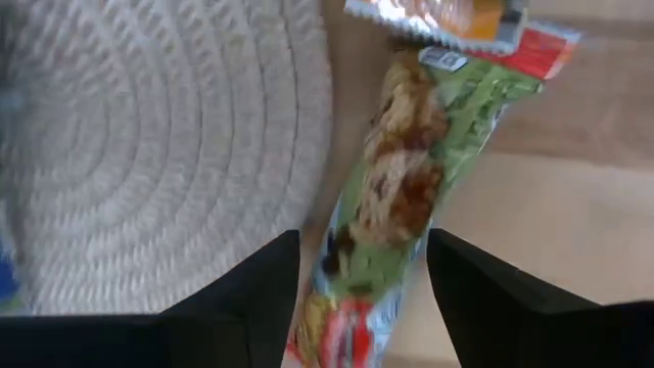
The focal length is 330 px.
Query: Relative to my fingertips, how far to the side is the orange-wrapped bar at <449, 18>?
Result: 0.7 inches to the right
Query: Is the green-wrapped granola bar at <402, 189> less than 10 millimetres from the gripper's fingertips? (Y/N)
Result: N
